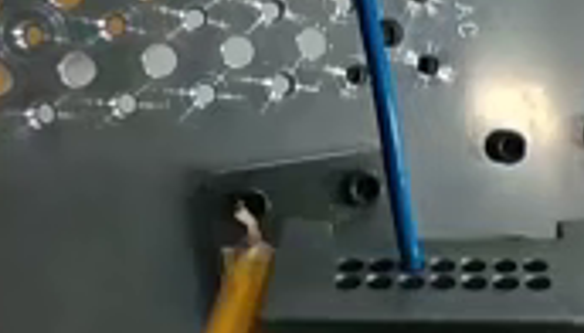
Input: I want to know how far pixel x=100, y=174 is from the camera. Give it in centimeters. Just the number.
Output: 27.2
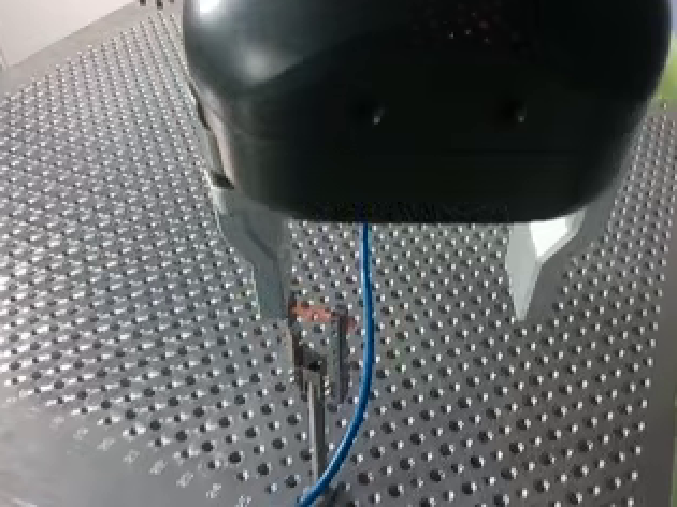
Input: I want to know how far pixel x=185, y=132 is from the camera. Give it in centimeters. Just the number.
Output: 70.7
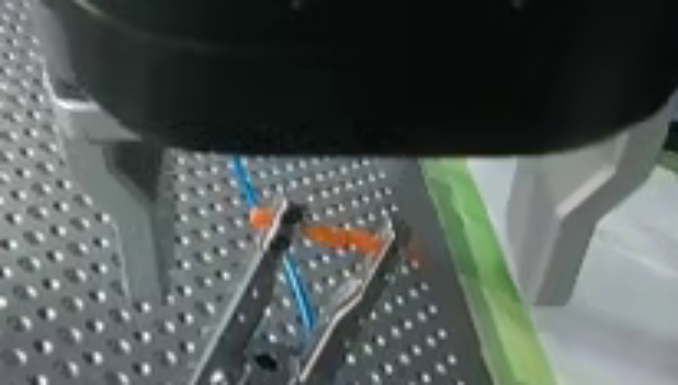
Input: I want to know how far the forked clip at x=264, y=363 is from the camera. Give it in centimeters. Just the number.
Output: 22.9
